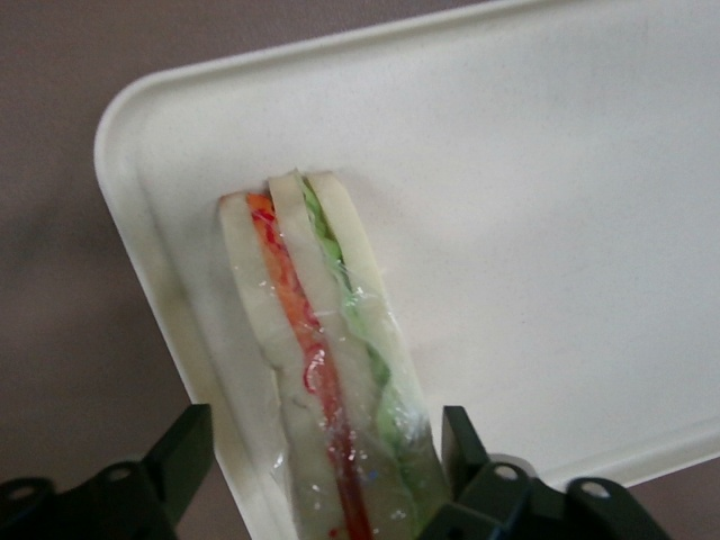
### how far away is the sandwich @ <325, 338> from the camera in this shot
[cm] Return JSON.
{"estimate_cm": 13.9}

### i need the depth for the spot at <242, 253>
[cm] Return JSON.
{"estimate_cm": 15.8}

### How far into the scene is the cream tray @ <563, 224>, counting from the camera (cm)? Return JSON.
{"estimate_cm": 20.9}

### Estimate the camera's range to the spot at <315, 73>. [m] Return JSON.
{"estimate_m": 0.170}

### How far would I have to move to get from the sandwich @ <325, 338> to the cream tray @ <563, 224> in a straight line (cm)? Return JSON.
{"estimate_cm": 13.6}

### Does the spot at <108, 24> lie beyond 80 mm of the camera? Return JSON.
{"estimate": true}

